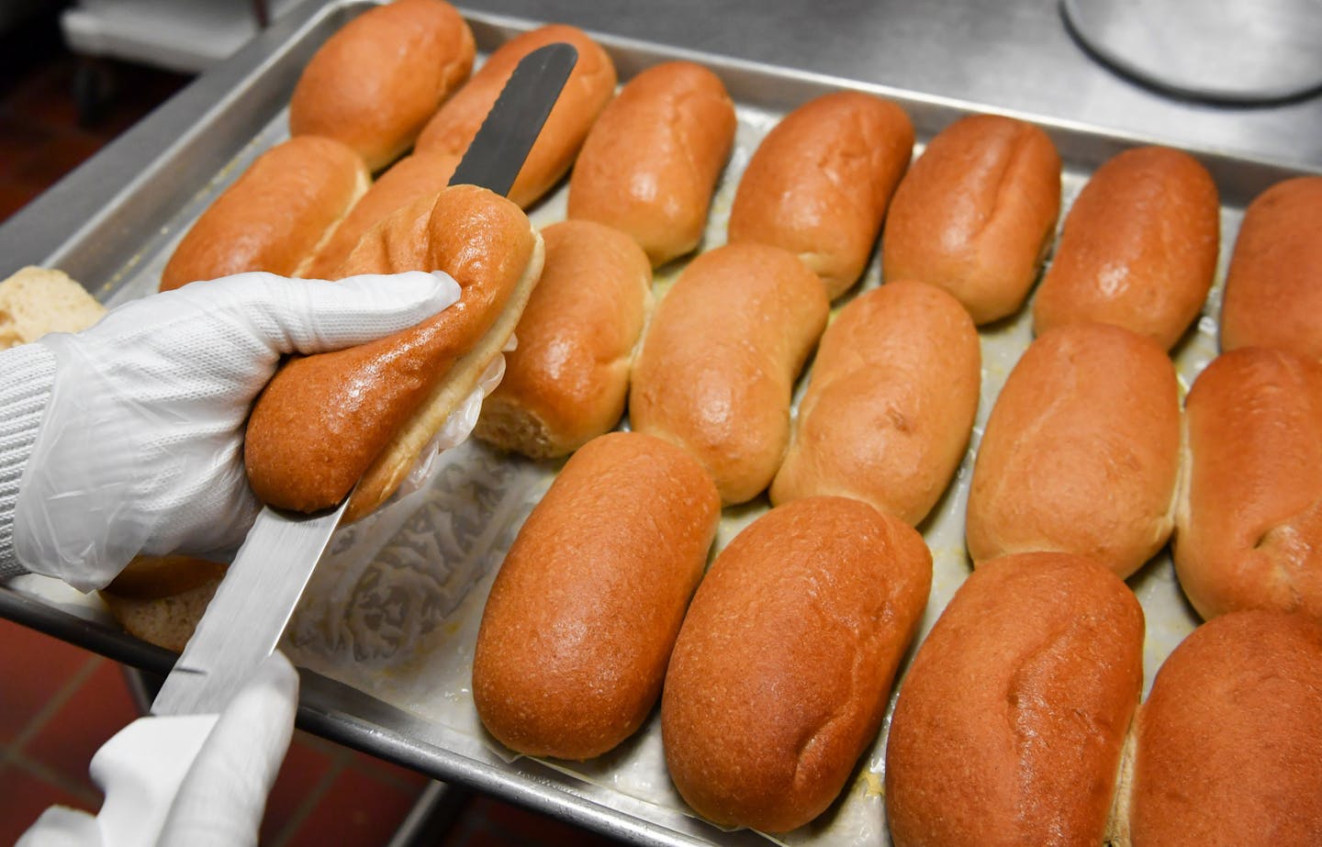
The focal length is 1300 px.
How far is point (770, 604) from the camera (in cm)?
43.6
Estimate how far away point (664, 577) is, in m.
0.457
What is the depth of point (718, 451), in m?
0.496
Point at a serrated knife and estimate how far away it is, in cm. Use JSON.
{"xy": [306, 535], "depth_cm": 41.2}
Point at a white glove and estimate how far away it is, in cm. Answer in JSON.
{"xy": [180, 414], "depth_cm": 41.8}
